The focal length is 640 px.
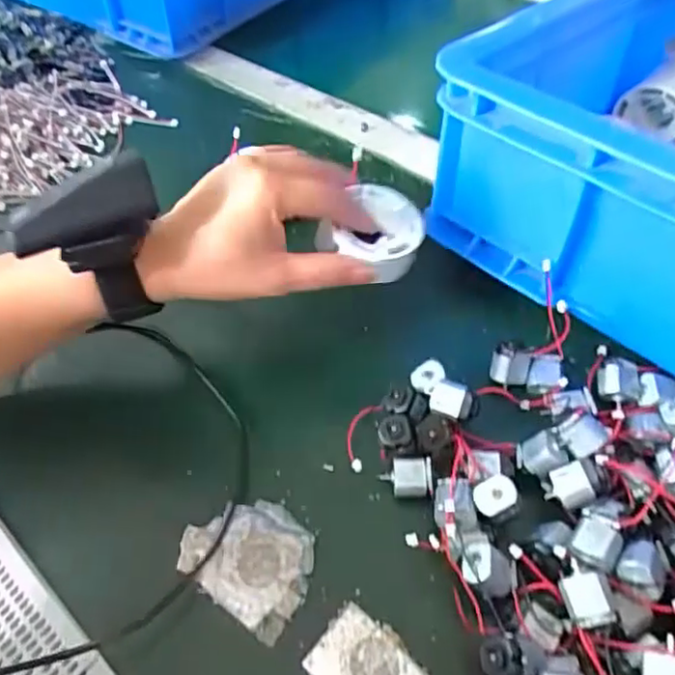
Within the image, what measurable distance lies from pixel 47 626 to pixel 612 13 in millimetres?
477

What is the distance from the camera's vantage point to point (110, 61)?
60.9 cm

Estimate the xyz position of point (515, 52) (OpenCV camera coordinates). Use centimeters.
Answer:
(10.1, -16.4, 36.4)

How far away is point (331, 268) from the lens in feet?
1.101

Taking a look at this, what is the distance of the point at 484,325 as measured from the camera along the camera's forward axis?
1.521 ft

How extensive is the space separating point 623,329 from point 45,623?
1.104ft

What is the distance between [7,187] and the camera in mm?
492

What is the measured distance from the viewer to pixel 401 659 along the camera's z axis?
0.998 ft

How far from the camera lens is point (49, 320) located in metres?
0.313

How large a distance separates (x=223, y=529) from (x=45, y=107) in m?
0.410

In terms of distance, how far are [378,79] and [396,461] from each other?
700 mm

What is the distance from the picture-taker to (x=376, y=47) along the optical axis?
0.857 m

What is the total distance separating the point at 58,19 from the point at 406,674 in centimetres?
69.0

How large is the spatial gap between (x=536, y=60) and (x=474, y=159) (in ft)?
0.273

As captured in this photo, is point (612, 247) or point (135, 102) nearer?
point (612, 247)

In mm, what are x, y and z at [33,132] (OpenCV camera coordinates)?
(-263, -177, 523)

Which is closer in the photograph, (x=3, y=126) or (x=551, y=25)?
(x=551, y=25)

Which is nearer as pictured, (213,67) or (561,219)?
(561,219)

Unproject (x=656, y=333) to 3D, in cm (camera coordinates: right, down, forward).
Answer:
(16.9, -0.3, 35.7)

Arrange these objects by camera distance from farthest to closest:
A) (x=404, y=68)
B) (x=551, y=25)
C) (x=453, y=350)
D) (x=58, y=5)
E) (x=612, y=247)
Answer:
(x=404, y=68) → (x=58, y=5) → (x=453, y=350) → (x=551, y=25) → (x=612, y=247)

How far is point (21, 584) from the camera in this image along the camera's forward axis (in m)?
0.321

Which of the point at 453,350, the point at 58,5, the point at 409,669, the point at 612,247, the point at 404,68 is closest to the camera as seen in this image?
the point at 409,669

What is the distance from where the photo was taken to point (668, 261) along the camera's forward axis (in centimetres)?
32.0
